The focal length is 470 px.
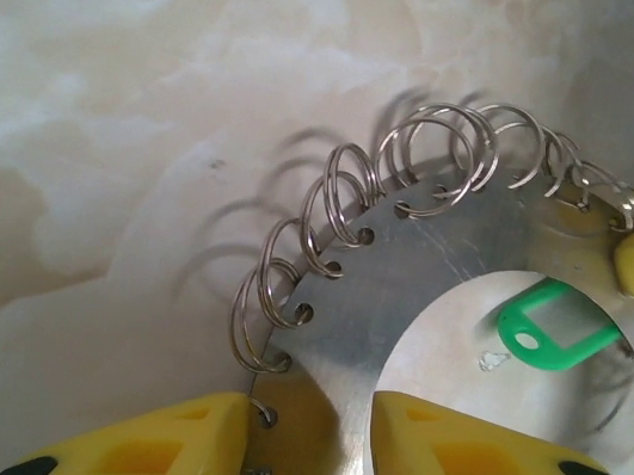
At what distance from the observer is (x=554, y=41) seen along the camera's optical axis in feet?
0.479

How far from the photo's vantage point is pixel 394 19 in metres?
0.117

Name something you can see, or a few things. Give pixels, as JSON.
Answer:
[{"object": "flat grey band", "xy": [443, 248]}]

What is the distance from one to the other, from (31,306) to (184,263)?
28 millimetres

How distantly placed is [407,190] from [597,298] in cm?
6.5

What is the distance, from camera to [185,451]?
6.6cm

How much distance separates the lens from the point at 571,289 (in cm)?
13.1

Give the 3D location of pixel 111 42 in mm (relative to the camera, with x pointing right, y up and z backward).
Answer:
(-39, 37, -87)

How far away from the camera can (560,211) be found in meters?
0.131

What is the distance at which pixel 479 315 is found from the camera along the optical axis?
0.131m

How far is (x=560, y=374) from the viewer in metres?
0.147

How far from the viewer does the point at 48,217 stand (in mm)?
82

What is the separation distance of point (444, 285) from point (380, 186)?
0.028 metres

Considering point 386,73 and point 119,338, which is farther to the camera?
point 386,73

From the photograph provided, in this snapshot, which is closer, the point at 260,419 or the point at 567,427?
the point at 260,419

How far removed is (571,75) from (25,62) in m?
0.150

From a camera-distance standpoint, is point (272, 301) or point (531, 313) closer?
point (272, 301)

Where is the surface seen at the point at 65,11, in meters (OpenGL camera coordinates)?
(-0.046, 0.041, -0.083)
